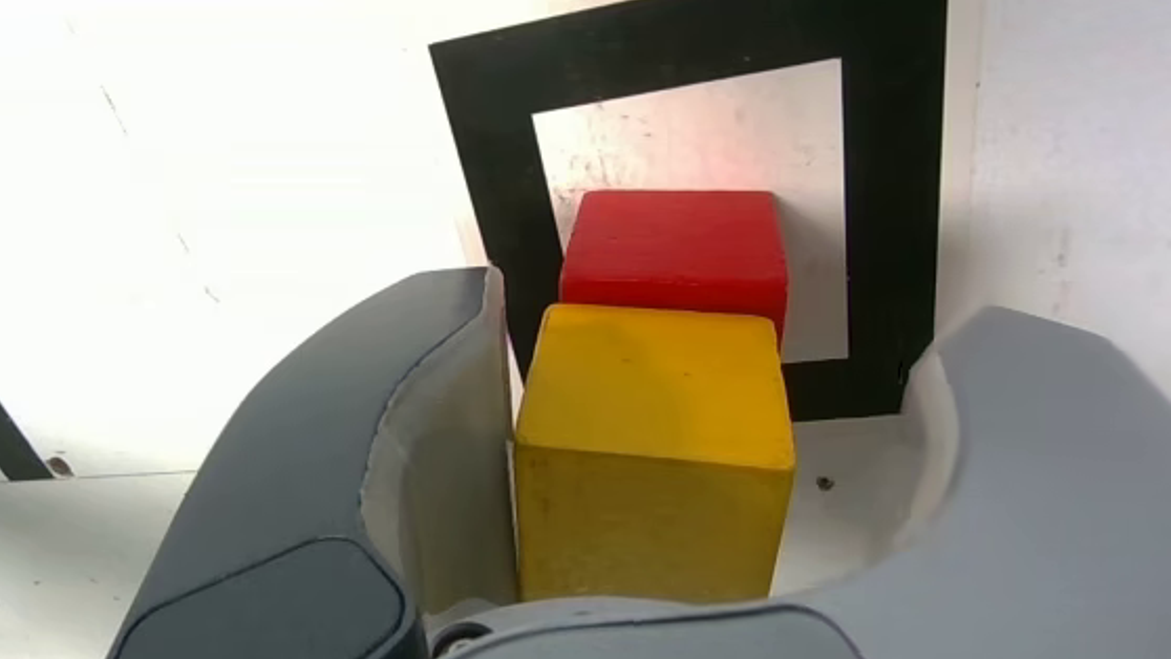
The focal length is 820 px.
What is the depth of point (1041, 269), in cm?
17.1
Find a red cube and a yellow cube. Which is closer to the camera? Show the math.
Red cube: pixel (693, 250), depth ~ 15.3 cm
Yellow cube: pixel (655, 435), depth ~ 11.9 cm
Depths: 11.9 < 15.3
Closer to the camera: yellow cube
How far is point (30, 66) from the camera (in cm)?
18.9
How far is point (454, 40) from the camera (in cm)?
16.7
